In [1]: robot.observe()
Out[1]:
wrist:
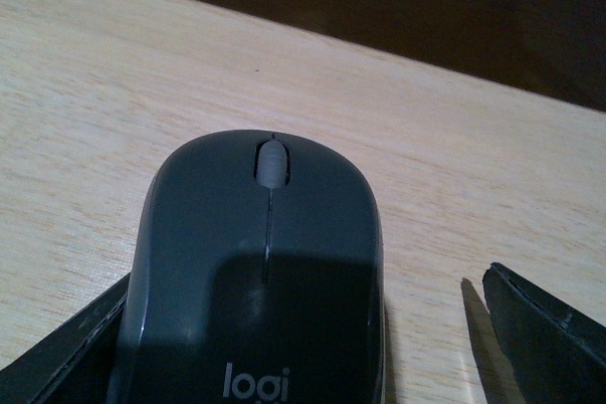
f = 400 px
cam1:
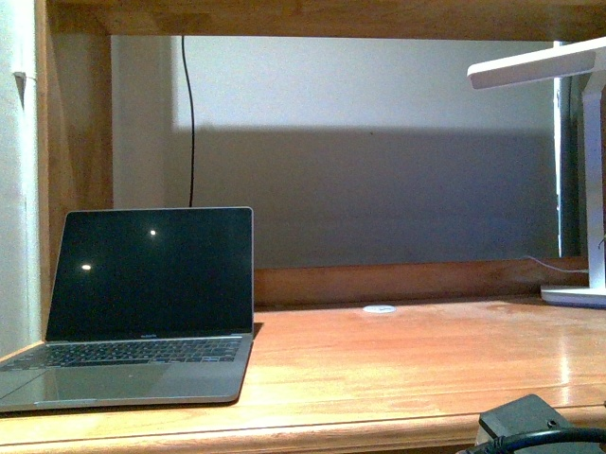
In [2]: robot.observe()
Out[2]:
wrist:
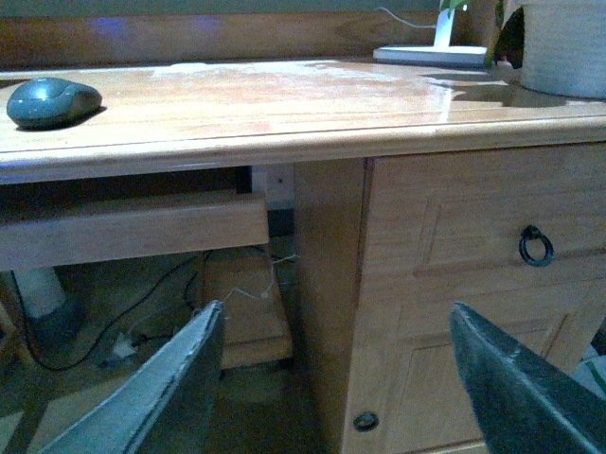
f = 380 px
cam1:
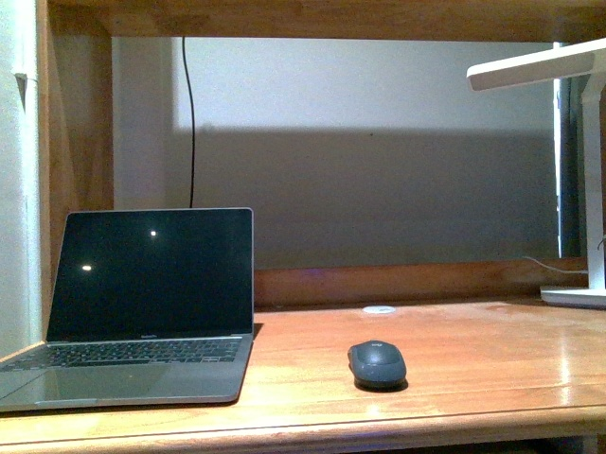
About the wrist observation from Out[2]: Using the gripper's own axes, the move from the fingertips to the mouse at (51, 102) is 0.22 meters to the left, 0.01 meters up and 0.25 meters forward.
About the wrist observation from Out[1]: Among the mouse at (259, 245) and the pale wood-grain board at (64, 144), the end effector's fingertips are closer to the mouse.
